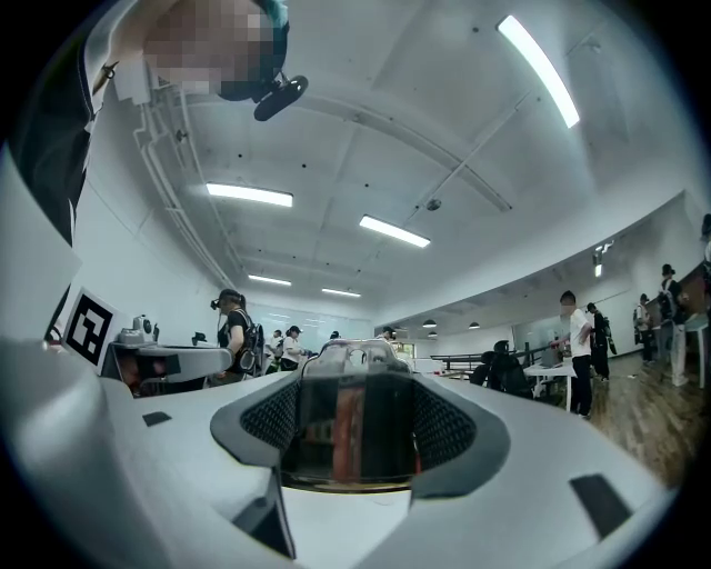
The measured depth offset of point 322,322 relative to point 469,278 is 8.9 feet.
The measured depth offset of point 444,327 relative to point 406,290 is 4.9 feet.
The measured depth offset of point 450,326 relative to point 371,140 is 14.6 feet.
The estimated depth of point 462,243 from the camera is 10.4 feet.
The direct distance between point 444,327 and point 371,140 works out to 22.2 feet.
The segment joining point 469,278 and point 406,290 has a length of 6.9 feet.
